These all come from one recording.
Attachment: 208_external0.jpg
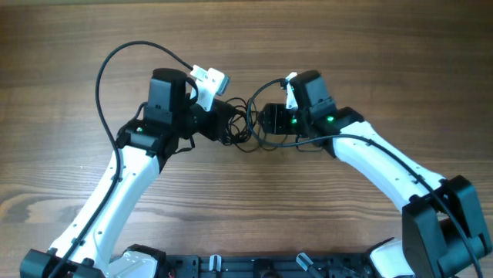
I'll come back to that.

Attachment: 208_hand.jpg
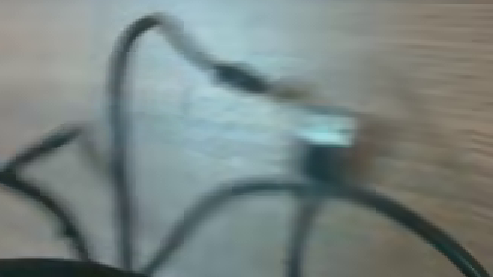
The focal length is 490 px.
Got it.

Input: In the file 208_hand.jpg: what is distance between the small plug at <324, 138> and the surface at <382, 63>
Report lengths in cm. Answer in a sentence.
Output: Measured point to point, the small plug at <324, 138> and the surface at <382, 63> are 3.6 cm apart.
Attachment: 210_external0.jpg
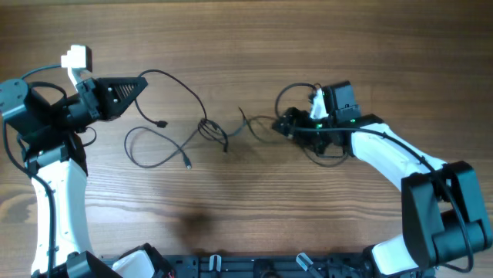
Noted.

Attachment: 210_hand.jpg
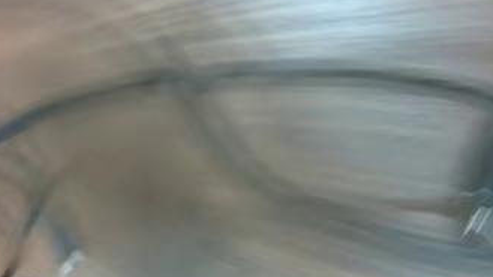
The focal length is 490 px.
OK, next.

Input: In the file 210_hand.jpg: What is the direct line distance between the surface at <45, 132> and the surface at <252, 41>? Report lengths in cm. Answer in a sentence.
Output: A straight line from the surface at <45, 132> to the surface at <252, 41> would be 20.1 cm long.
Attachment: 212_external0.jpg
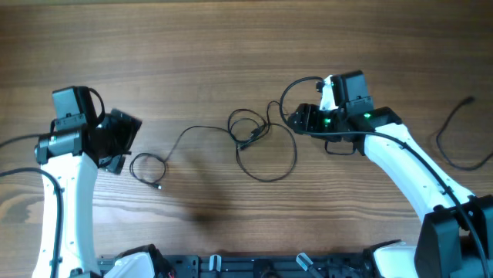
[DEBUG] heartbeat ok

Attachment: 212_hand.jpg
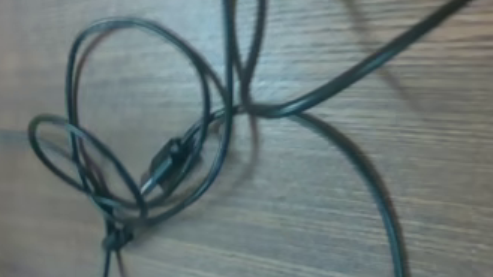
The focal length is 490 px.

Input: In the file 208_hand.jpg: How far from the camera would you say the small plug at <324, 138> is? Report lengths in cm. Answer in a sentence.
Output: The camera sees the small plug at <324, 138> at a depth of 18.8 cm.
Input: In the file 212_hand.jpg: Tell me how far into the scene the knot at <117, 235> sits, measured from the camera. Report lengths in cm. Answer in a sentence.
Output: The distance between the lens and the knot at <117, 235> is 26.0 cm.
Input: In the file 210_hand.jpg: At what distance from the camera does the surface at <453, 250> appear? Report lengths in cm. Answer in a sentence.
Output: The z-distance from the camera to the surface at <453, 250> is 12.3 cm.
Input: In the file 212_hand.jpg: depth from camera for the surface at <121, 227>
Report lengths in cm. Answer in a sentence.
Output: The estimated depth of the surface at <121, 227> from the camera is 25.8 cm.
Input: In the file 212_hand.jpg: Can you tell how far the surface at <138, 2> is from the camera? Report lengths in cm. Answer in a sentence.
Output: The surface at <138, 2> sits 23.2 cm from the camera.
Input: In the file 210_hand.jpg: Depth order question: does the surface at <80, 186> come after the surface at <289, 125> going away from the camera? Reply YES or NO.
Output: YES.
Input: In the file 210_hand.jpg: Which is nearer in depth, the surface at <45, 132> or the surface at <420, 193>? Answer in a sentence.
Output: Comparing how far the surface at <45, 132> and the surface at <420, 193> are from the camera, the nearer is the surface at <420, 193>.
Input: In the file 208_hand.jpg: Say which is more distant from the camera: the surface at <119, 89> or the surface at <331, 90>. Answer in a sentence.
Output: Between the surface at <331, 90> and the surface at <119, 89>, the one that lies farther from the camera is the surface at <119, 89>.
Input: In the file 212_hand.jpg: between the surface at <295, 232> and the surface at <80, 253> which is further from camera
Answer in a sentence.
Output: Measured from the camera, the farther of the surface at <295, 232> and the surface at <80, 253> is the surface at <80, 253>.
